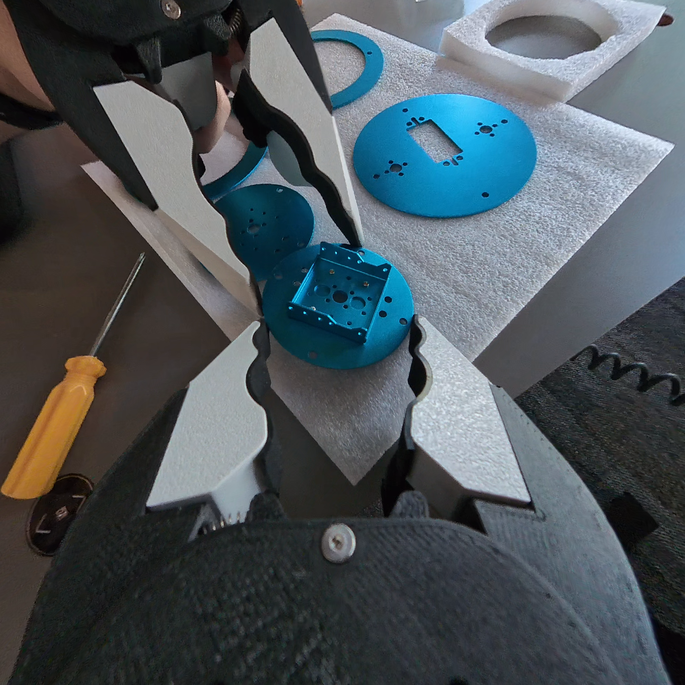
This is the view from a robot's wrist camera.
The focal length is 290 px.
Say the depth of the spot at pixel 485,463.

0.067 metres.

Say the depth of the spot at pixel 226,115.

0.173 metres.

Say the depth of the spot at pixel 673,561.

0.635 metres.

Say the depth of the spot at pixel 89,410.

0.157 metres.

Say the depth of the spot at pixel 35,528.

0.138 metres.

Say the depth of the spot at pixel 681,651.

0.355 metres.

